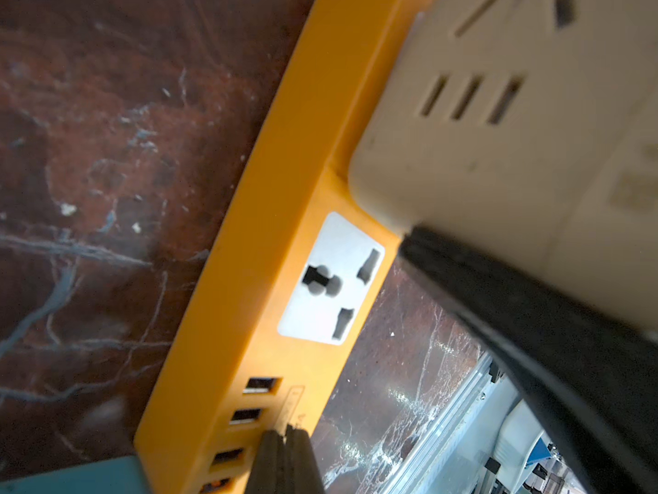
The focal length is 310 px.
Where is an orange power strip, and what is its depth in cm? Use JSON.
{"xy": [300, 259], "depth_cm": 7.7}
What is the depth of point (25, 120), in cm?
6.3
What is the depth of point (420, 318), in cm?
22.7
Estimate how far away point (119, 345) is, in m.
0.089
